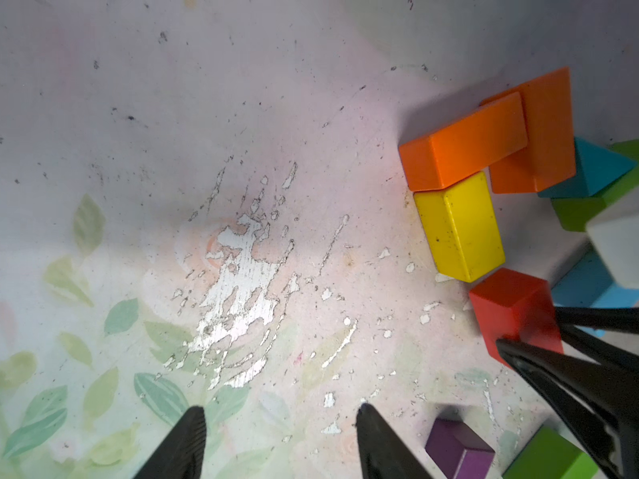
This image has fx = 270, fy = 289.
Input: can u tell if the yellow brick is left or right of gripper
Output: right
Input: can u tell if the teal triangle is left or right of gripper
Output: right
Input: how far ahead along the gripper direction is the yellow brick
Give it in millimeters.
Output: 87 mm
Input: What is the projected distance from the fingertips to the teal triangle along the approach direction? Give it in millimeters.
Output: 110 mm
